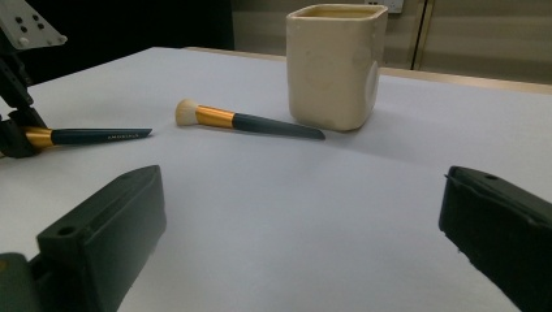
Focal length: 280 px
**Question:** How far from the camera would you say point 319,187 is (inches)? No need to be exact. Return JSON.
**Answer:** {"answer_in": 9}

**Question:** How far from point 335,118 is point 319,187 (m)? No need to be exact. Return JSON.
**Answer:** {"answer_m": 0.09}

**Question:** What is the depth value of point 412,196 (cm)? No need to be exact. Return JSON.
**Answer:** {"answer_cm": 21}

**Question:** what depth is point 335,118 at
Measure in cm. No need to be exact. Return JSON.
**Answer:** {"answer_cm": 28}

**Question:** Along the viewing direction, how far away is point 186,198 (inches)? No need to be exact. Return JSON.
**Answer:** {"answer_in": 9}

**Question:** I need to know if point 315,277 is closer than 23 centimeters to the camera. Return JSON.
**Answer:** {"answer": true}

